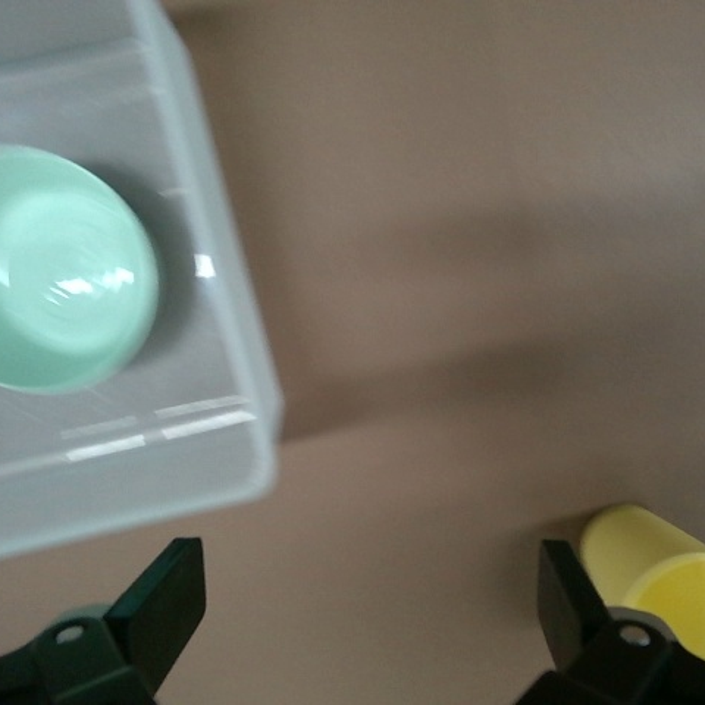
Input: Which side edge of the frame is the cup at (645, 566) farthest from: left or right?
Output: Left.
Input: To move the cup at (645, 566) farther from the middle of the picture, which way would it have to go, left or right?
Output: Right.
